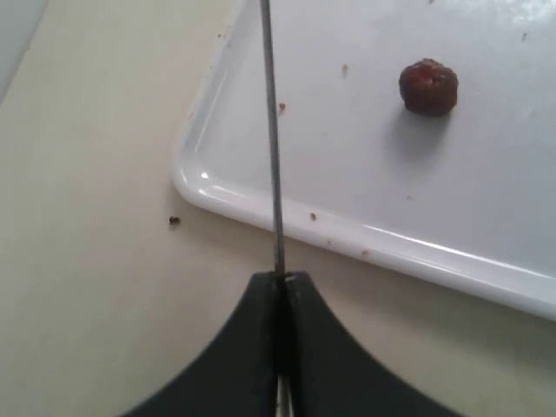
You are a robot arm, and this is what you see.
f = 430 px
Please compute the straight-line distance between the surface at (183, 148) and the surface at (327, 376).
185 mm
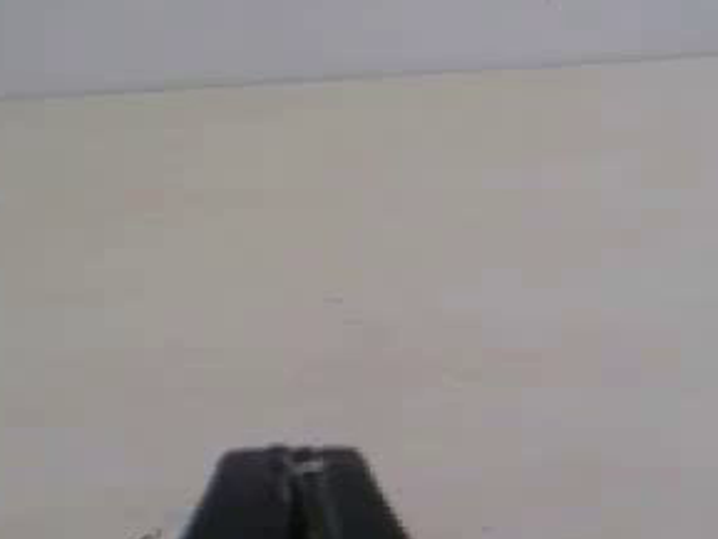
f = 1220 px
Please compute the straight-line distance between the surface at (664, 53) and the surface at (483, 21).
114 mm
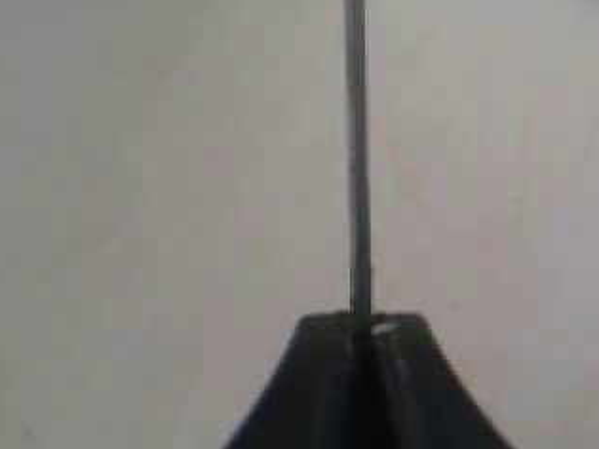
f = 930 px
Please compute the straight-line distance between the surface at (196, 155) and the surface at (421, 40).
66 mm
